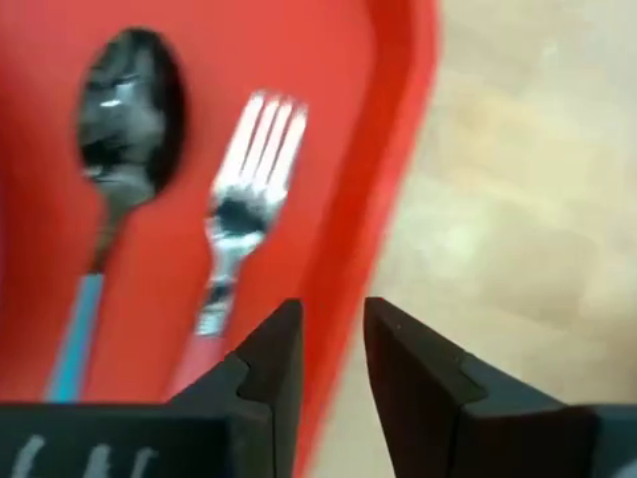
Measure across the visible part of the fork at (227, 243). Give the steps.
Real size ≈ 13.6 cm
Endpoints: (171, 385), (287, 97)
Apparent size = sqrt((287 - 171)^2 + (385 - 97)^2) = 310 px
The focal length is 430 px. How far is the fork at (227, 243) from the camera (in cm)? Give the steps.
Distance = focal length * real size / apparent size = 430 * 13.6 / 310 = 18.9 cm
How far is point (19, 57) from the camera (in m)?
0.168
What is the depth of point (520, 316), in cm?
20.8
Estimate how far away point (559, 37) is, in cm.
19.3
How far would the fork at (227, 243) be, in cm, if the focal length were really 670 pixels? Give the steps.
Distance = focal length * real size / apparent size = 670 * 13.6 / 310 = 29.4 cm
